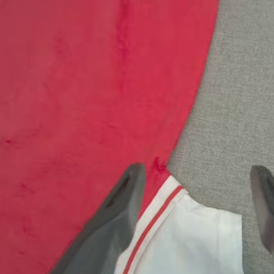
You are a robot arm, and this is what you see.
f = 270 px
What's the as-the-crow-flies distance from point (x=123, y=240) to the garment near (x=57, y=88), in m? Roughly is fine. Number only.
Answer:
0.20
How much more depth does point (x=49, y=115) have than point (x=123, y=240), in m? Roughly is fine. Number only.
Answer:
0.17
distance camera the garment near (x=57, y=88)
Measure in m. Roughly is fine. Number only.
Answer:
0.26
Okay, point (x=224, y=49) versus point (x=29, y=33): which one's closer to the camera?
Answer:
point (x=224, y=49)
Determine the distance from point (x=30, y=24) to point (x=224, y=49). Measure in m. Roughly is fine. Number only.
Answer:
0.20
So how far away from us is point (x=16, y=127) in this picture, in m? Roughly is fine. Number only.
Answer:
0.26
